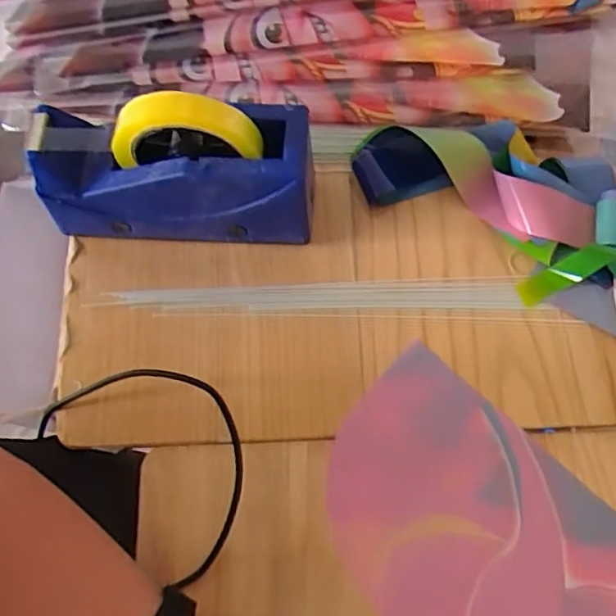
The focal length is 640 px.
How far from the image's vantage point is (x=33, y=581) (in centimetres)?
34.8

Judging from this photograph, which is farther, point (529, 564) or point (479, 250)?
point (479, 250)

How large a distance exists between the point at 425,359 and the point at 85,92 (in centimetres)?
36.7

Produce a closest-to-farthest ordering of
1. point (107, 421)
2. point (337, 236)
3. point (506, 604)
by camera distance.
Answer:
point (506, 604) < point (107, 421) < point (337, 236)

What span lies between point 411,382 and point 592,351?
0.460ft

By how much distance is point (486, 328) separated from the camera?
48.4cm

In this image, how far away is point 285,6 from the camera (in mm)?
541

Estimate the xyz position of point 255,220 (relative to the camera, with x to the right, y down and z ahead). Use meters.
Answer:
(-0.040, -0.066, 0.482)

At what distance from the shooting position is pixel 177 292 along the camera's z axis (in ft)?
1.653

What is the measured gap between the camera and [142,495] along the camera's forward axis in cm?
45.0

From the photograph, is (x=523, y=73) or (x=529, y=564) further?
(x=523, y=73)

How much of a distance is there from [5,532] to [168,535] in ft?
0.386

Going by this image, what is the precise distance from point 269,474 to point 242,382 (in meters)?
0.070

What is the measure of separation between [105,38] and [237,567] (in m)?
0.435

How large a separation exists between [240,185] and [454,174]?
182mm

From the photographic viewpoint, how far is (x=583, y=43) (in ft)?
1.819

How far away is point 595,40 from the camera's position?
0.553 meters

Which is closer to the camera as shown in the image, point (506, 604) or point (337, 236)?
point (506, 604)

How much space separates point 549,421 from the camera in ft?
1.536

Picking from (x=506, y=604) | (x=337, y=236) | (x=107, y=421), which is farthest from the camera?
(x=337, y=236)

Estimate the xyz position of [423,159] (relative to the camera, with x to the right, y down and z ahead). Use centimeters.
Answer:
(9.5, -12.3, 52.4)

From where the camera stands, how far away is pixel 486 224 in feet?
1.713

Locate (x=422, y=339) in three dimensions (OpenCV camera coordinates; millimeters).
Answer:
(87, 24, 483)
